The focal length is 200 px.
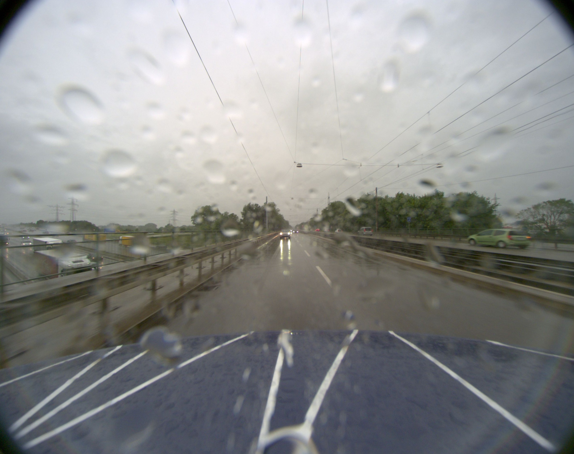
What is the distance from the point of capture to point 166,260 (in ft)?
33.4

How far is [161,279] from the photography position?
188 inches

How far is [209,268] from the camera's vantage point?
8.20m

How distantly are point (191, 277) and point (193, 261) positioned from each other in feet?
2.34

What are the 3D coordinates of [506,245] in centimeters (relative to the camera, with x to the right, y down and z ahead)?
(1580, 120, 1457)

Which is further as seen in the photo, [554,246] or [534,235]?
[554,246]

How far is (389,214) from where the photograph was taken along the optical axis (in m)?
46.7

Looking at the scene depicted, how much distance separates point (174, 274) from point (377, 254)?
367 inches

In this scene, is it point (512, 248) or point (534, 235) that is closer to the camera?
point (534, 235)

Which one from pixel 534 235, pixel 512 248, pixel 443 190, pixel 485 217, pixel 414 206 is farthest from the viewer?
pixel 485 217

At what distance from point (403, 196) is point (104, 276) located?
51712mm

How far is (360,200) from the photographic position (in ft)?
233

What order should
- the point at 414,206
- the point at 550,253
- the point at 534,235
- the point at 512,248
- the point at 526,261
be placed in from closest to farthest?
the point at 526,261 < the point at 550,253 < the point at 534,235 < the point at 512,248 < the point at 414,206

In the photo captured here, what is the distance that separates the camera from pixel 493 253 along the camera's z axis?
11930 mm

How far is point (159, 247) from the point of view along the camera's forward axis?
410 inches

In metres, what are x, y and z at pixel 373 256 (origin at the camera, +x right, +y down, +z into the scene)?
(4.66, 1.48, 10.97)

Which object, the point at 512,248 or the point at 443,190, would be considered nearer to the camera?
the point at 512,248

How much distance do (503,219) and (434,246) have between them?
176ft

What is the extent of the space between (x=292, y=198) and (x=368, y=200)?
3521cm

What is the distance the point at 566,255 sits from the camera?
1143 centimetres

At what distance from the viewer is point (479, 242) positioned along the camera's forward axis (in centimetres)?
1663

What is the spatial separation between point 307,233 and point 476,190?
47.6 m

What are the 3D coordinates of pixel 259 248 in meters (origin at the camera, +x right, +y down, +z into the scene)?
(-2.37, 1.63, 16.87)
